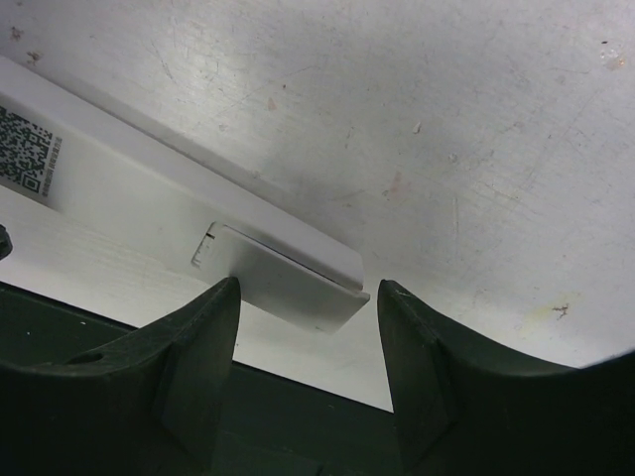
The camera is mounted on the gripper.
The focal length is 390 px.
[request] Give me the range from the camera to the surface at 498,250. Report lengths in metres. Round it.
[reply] 0.16 metres
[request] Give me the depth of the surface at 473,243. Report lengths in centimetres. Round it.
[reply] 16 centimetres
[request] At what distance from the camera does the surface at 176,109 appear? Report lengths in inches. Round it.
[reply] 5 inches
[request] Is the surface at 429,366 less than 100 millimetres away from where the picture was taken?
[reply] yes
